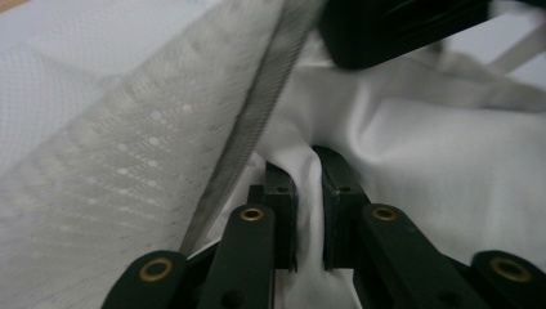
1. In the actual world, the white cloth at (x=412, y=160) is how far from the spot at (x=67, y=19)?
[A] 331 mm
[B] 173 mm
A
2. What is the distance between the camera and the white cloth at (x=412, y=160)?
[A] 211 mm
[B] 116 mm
B
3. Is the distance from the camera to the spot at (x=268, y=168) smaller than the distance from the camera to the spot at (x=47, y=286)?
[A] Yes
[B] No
A
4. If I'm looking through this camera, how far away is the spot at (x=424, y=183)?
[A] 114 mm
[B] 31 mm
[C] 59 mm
A
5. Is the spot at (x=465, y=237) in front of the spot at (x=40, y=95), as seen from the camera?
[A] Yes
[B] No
A
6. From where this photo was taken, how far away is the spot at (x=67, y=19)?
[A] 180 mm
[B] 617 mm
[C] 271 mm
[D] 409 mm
C
